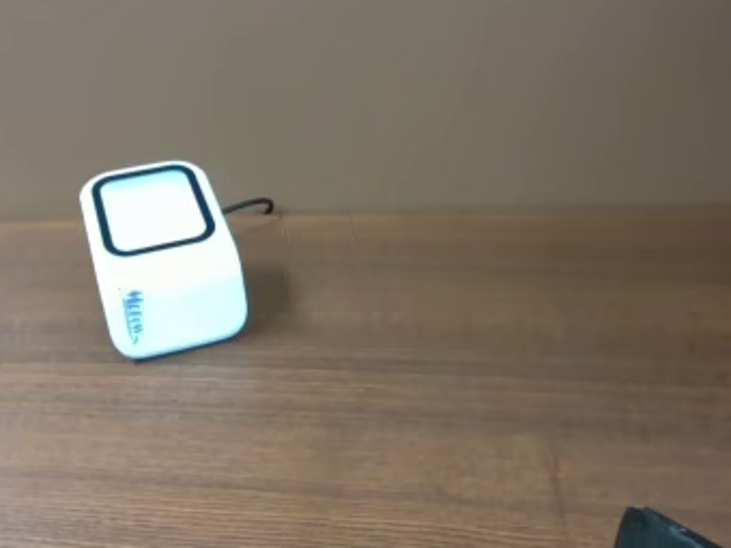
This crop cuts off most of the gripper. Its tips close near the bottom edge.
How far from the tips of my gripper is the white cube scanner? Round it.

My estimate: 35 cm.

